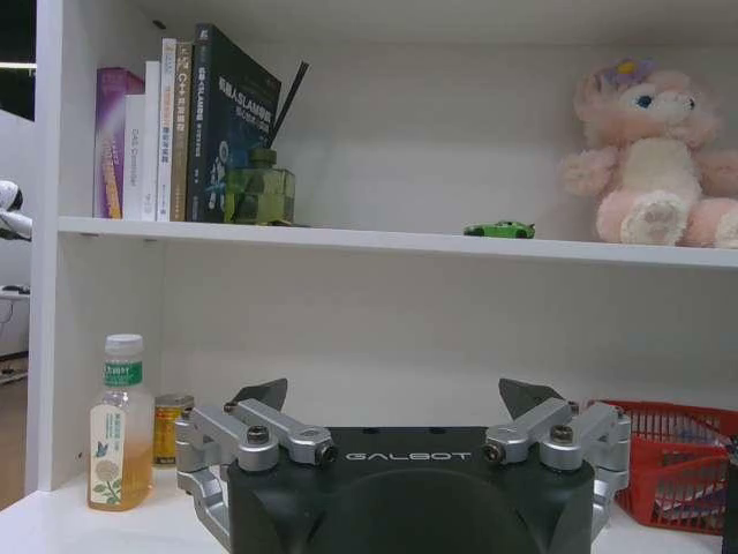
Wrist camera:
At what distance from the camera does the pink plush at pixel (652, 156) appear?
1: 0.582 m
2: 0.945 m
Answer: 1: 0.582 m
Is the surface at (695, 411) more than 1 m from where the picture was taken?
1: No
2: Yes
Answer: 1: No
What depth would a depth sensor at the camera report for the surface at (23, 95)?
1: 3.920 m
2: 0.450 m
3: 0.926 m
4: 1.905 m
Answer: 1: 3.920 m
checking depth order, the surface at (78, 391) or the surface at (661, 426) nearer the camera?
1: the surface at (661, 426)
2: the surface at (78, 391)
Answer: 2: the surface at (78, 391)
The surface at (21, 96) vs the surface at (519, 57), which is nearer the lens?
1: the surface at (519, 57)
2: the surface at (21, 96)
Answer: 1: the surface at (519, 57)
